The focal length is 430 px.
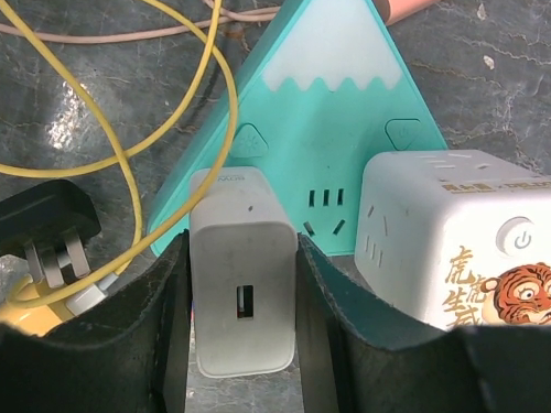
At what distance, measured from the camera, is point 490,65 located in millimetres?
228

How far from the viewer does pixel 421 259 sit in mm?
140

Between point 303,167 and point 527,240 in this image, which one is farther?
point 303,167

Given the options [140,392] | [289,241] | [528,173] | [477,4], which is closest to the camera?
[140,392]

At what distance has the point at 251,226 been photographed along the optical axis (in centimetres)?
12.4

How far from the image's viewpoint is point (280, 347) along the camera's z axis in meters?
0.138

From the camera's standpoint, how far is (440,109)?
22.6 centimetres

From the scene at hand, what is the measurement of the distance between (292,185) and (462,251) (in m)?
0.071

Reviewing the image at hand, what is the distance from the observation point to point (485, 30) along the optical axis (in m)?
0.224

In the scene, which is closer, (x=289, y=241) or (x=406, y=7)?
(x=289, y=241)

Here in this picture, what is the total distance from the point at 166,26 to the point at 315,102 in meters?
0.080

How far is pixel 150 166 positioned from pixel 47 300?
72 mm

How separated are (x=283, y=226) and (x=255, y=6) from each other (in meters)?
0.122

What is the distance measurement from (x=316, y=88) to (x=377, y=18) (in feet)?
0.111

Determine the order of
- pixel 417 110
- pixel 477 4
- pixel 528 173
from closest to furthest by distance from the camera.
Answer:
pixel 528 173 < pixel 417 110 < pixel 477 4

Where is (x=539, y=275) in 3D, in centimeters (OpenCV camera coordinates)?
(8.6, 2.3, 14.6)

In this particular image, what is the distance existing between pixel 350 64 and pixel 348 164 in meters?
0.041

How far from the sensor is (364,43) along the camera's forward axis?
0.162 meters

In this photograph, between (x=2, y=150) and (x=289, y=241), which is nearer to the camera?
(x=289, y=241)

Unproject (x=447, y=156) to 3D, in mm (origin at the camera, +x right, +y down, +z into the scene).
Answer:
(66, -19, 169)

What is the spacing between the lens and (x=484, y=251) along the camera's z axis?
0.454 ft

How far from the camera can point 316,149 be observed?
176 millimetres

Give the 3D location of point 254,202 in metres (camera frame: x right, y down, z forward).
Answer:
(-0.007, -0.002, 0.137)
